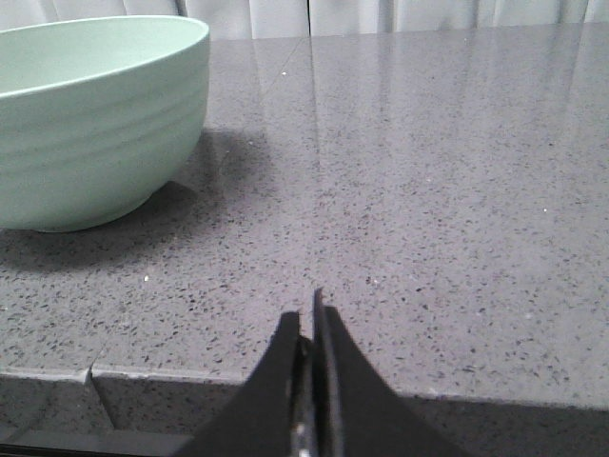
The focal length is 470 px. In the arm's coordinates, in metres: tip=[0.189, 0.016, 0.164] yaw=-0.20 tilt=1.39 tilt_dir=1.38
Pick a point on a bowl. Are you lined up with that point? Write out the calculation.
Bowl: pixel (105, 94)
Going straight down, the gripper lands: below the image
Error right in the image ≈ -0.086 m
Error up in the image ≈ 0.122 m
Image right, in the arm's axes = (cos(yaw), sin(yaw)) = (cos(-0.20), sin(-0.20)) = (0.980, -0.199)
Image up, in the arm's axes = (-sin(yaw), cos(yaw)) = (0.199, 0.980)
Move = error right * image right + error up * image up = -0.086 * (0.980, -0.199) + 0.122 * (0.199, 0.980) = (-0.060, 0.137) m
Target = tip + move = (0.189, 0.016) + (-0.060, 0.137) = (0.129, 0.153) m
Distance to move = sqrt((-0.060)^2 + 0.137^2) = 0.150 m
Lined up (within 0.02 m)? 0.150 >= 0.02, so no
